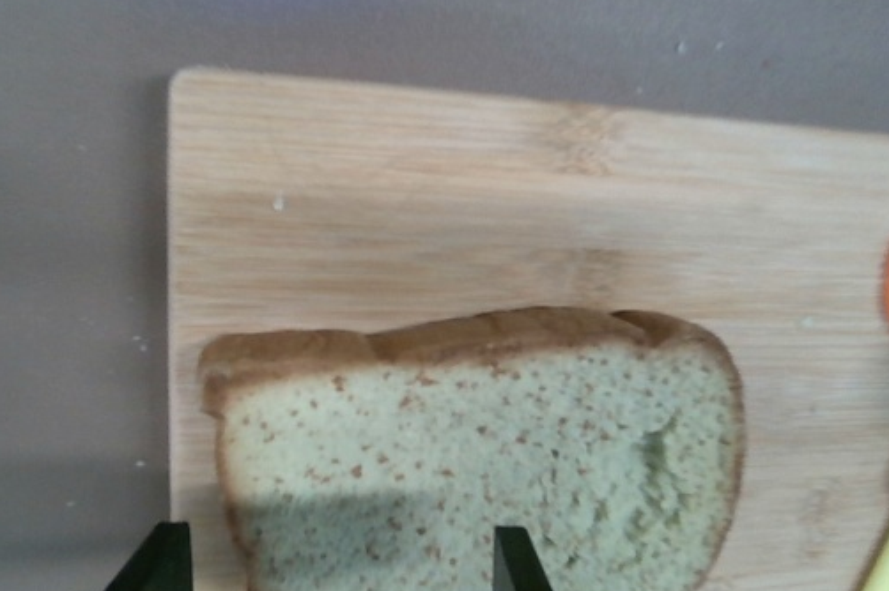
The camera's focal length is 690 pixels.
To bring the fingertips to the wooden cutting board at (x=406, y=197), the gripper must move 1.4 centimetres to the right, 8.5 centimetres up and 1.2 centimetres forward.
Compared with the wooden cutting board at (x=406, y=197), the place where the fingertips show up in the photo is lower.
